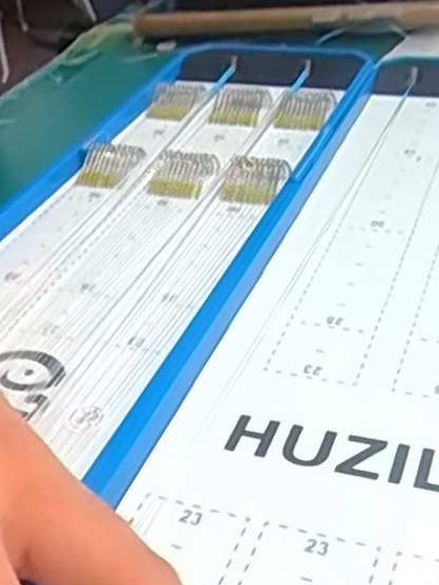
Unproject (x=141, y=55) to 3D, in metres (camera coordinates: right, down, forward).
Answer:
(-0.041, -0.127, 0.426)

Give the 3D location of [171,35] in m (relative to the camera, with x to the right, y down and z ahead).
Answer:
(-0.024, -0.132, 0.408)

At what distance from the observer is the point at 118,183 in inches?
10.71

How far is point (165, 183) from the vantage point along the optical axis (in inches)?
10.54

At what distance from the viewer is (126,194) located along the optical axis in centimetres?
26.9

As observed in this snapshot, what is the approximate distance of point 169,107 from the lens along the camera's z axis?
0.320 m

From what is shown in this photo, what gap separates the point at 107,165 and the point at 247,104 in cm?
7.0

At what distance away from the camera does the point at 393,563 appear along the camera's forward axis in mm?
132

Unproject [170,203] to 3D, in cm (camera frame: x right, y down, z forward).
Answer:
(-1.6, -2.9, 25.8)

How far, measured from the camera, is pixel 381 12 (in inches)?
14.63

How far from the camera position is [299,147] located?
288 mm

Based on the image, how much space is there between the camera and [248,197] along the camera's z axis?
25.4 centimetres

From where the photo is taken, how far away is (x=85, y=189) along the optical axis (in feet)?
0.892
